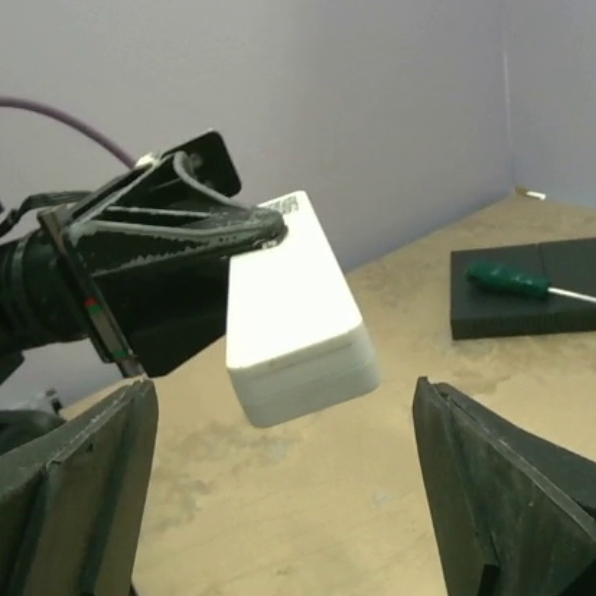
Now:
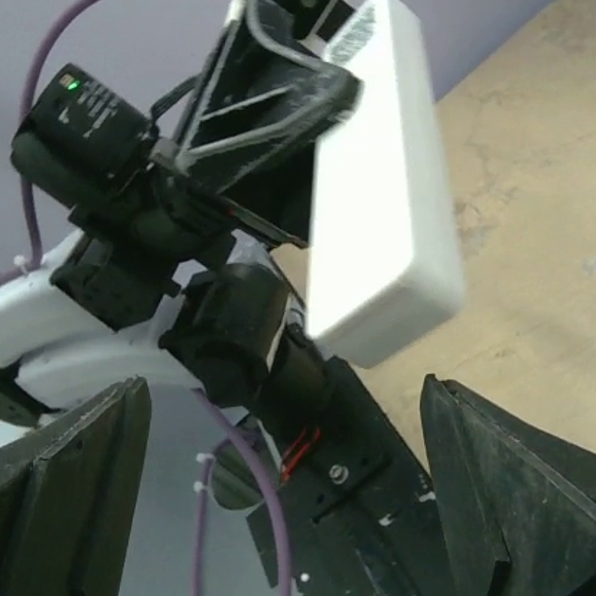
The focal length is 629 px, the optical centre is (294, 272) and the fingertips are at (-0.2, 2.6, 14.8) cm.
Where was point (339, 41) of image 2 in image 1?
[264, 206]
